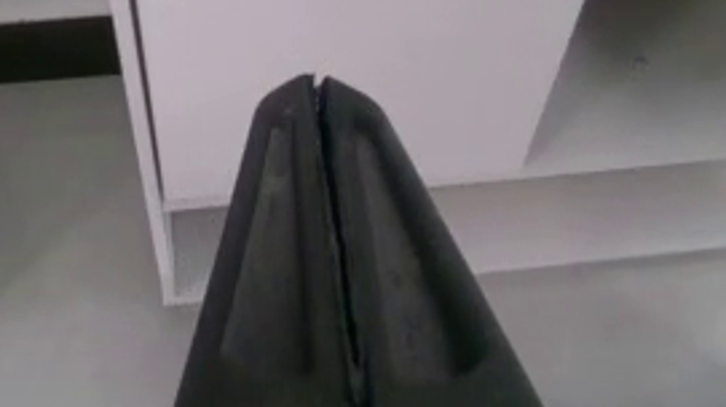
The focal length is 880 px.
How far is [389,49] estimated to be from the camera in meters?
0.52

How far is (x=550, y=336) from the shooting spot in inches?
29.57

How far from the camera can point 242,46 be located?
49.7 centimetres

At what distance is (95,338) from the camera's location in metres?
0.69

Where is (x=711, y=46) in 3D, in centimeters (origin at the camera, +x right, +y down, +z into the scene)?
(27.3, -12.6, 72.9)

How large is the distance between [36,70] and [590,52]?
1.702 feet

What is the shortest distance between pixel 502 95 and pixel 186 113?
20.3 centimetres

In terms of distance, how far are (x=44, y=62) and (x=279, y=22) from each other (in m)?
0.44

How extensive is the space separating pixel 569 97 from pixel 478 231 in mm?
137

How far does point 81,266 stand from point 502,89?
38.6 centimetres

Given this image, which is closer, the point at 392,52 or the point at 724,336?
the point at 392,52

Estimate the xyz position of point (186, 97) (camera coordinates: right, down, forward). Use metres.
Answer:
(-0.108, -0.064, 0.524)

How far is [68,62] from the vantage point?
0.84 metres

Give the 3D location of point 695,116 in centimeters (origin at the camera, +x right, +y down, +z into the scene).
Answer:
(24.5, -6.6, 68.9)

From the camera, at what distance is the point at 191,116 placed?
1.766 ft

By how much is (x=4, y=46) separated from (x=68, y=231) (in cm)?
20.6

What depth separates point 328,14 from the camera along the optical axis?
491 mm

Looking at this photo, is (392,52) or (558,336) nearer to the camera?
(392,52)

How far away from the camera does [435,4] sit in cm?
50.0

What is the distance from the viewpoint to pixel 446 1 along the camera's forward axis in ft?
1.65
